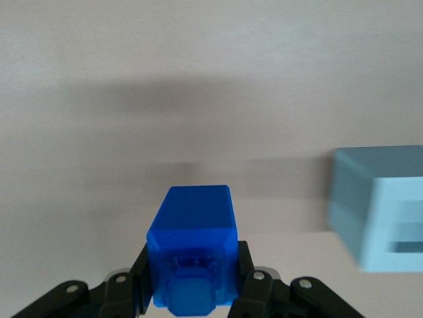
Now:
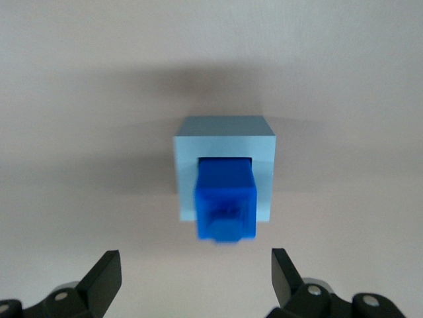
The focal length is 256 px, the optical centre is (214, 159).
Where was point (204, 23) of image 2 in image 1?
[377, 39]
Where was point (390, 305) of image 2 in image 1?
on the gripper
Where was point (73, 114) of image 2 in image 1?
[208, 141]
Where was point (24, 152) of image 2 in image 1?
[143, 184]
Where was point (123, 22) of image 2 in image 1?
[284, 38]
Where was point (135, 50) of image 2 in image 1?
[292, 69]
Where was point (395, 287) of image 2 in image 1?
out of view
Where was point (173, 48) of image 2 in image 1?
[336, 67]
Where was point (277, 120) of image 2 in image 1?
out of view
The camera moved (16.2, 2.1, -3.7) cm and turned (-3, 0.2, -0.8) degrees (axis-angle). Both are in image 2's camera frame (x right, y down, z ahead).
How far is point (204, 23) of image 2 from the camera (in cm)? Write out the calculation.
In image 1: (377, 39)
Lens distortion: small
Corrected for the turn = (377, 39) rotated by (3, -0.2, 0.8) degrees = (382, 25)
Disparity in x = 382 - 204 = 178 px
Pixels from centre = 382 - 214 = 168 px
Depth = (focal length × move right - pixels from centre × move ahead) / disparity = (256 × 16.2 - 168 × (-3.7)) / 178 = (4147.2 - (-621.6)) / 178 = 4768.8 / 178 = 26.8 cm
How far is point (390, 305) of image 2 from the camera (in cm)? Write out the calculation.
In image 1: it moves with the camera, so can't triangulate
Depth by eye ≈ 8.8 cm
